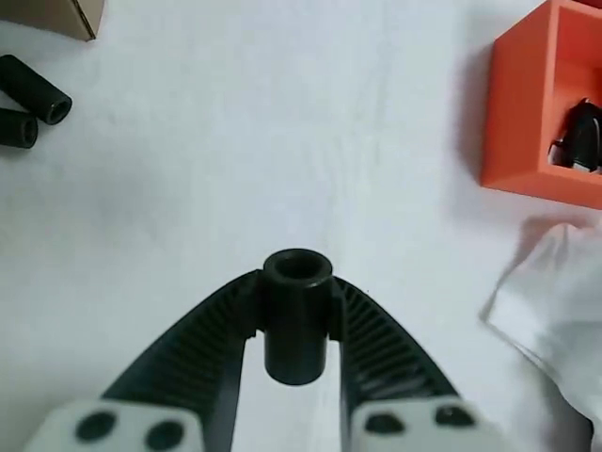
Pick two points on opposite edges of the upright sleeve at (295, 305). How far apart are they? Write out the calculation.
Physical size ≈ 4.3 cm
Opposite edges: (295, 249), (295, 385)
Size in the image = 385 − 249 = 136 px
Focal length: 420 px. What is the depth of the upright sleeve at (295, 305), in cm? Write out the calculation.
Distance from the camera = focal length × physical size ÷ size in the image = 420 × 4.3 ÷ 136 = 13.3 cm
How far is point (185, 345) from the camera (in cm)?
9.7
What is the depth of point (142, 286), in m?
0.222
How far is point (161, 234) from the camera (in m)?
0.226
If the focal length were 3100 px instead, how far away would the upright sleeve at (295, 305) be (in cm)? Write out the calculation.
Distance from the camera = focal length × physical size ÷ size in the image = 3100 × 4.3 ÷ 136 = 98.0 cm
